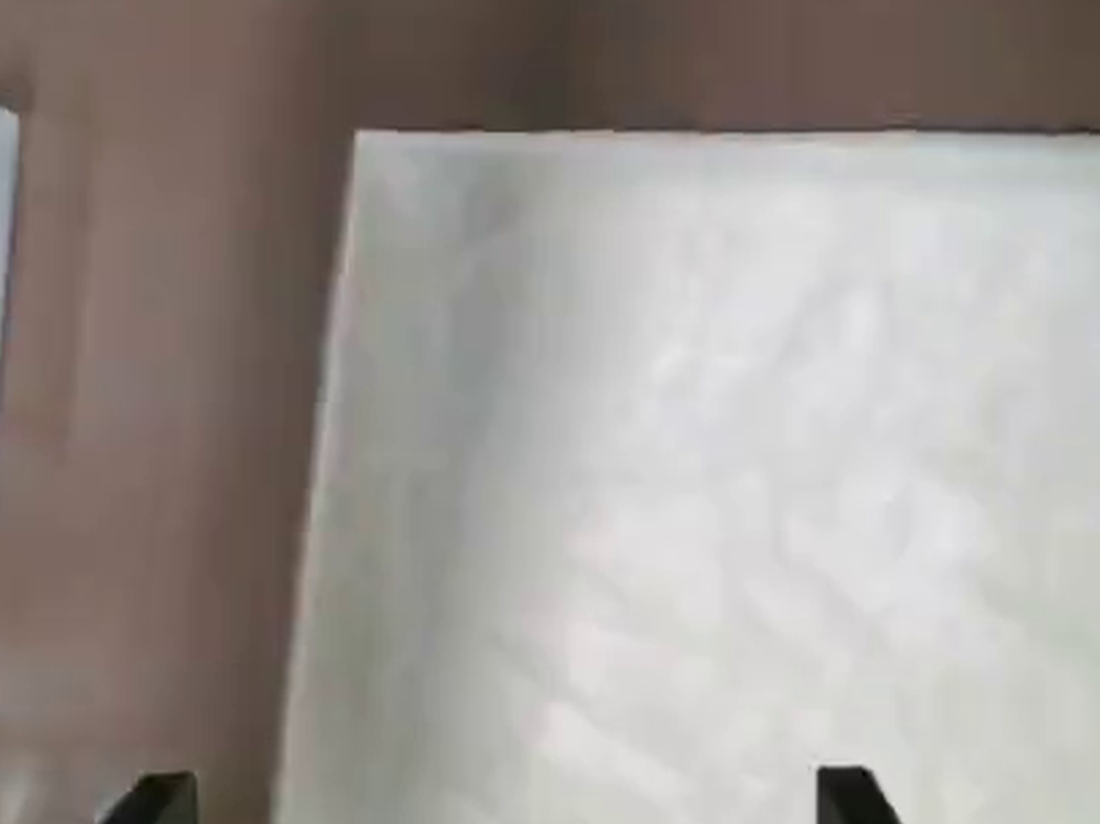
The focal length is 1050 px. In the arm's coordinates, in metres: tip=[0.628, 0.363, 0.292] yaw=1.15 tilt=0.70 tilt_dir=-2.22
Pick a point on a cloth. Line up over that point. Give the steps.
Cloth: at (868, 538)
Spot straight below the gripper: (1055, 573)
Error right in the picture ≈ -0.071 m
Error up in the picture ≈ 0.009 m
Picture right, in the arm's axes = (cos(yaw), sin(yaw)) = (cos(1.15), sin(1.15)) = (0.408, 0.913)
Picture up, in the arm's axes = (-sin(yaw), cos(yaw)) = (-0.913, 0.408)
Move = error right × picture right + error up × picture up = -0.071 × (0.408, 0.913) + 0.009 × (-0.913, 0.408) = (-0.037, -0.061) m
New position = tip + move = (0.628, 0.363) + (-0.037, -0.061) = (0.591, 0.302) m
Length of the move = √((-0.037)² + (-0.061)²) = 0.071 m
Lined up to begin with (within 0.02 m)? 0.071 ≥ 0.02, so no
